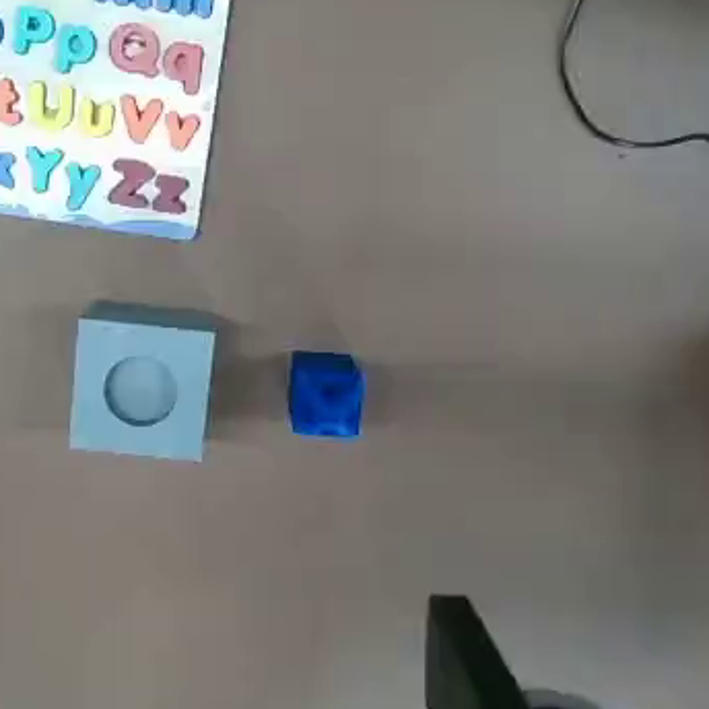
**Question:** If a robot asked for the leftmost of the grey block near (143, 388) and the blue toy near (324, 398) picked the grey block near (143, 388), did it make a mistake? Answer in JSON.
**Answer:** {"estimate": "no"}

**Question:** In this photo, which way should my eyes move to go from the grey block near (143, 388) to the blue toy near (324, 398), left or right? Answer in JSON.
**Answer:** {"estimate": "right"}

